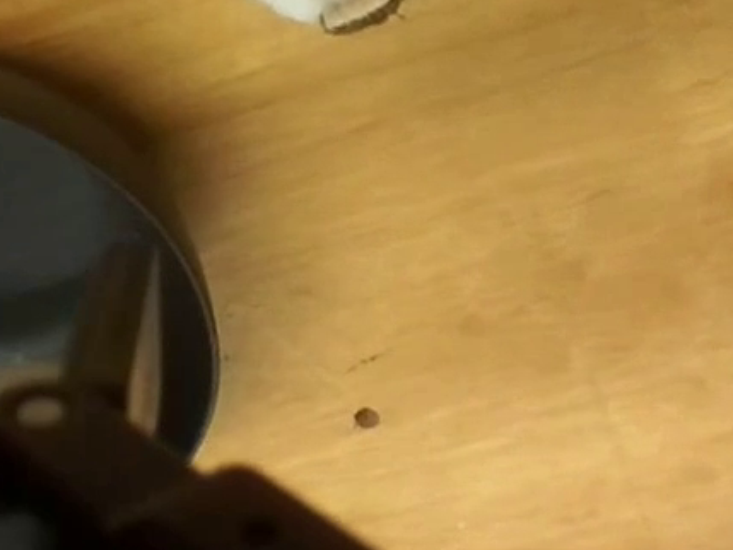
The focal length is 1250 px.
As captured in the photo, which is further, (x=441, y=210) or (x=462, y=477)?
(x=462, y=477)

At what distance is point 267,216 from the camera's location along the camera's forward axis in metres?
0.409

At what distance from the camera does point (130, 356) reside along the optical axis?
0.129 meters

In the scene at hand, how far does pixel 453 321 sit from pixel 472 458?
6.3 cm

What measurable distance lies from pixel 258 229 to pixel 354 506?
0.130 m

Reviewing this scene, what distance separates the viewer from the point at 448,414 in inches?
18.15

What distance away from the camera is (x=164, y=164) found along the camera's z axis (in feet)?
1.299

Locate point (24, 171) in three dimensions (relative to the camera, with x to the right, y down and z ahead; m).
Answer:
(-0.109, -0.033, 0.391)

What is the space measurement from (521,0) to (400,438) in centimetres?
17.4

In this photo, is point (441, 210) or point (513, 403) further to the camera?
point (513, 403)

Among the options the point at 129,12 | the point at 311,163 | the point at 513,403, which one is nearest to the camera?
the point at 129,12

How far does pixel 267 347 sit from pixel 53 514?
1.103 feet

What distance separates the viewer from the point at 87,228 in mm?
405

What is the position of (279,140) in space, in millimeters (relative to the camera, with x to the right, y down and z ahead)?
(-28, -42, 393)

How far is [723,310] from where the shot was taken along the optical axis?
0.438m

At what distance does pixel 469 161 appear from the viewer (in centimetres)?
40.0

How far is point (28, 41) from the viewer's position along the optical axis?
37.0 cm

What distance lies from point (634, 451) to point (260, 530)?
39.8cm

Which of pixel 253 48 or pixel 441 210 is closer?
pixel 253 48

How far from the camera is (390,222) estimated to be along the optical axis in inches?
16.24

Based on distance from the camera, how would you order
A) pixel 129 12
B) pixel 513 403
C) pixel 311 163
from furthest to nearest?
pixel 513 403 > pixel 311 163 > pixel 129 12

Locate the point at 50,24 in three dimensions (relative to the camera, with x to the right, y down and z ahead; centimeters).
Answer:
(-9.5, -7.5, 36.7)

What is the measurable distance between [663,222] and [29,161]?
0.205m
